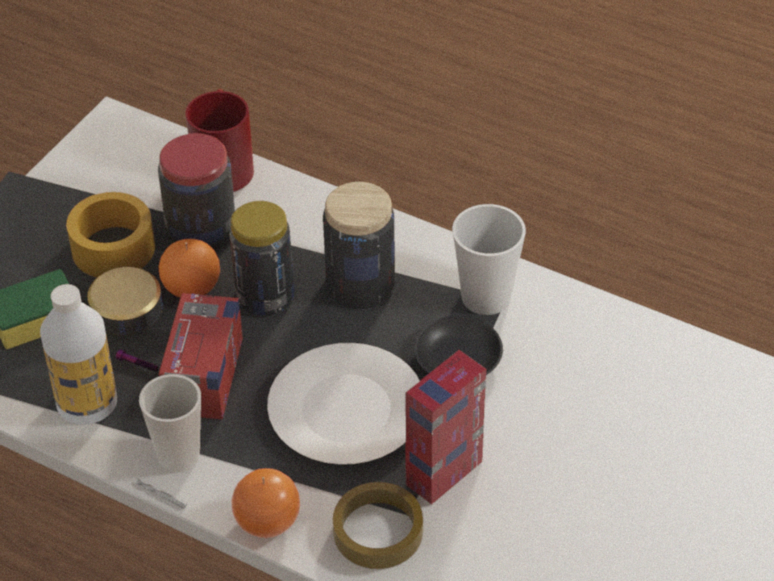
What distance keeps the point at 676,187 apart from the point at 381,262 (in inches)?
58.67

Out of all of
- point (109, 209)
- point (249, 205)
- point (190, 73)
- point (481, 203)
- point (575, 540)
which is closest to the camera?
point (575, 540)

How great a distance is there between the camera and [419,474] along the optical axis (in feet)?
6.448

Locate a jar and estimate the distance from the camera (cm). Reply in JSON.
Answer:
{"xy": [359, 244], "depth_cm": 210.1}

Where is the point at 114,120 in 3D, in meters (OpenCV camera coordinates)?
(-0.357, -0.222, 2.419)

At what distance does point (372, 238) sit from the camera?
2100mm

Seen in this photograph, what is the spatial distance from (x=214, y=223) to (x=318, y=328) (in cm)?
18.5

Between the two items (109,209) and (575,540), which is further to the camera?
(109,209)

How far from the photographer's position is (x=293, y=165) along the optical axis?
3.566 meters

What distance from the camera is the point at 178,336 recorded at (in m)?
2.061

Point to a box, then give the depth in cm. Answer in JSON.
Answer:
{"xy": [444, 426], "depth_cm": 190.8}

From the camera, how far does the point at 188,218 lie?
219.9cm

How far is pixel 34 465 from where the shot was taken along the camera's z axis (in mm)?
3071

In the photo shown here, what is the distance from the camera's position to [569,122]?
3.641 metres

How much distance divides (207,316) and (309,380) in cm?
13.6

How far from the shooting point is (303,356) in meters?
2.113

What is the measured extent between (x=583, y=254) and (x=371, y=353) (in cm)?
133.6

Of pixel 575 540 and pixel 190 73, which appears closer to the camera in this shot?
pixel 575 540

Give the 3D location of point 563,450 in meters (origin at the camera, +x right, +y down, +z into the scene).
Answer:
(0.194, 0.176, 2.035)
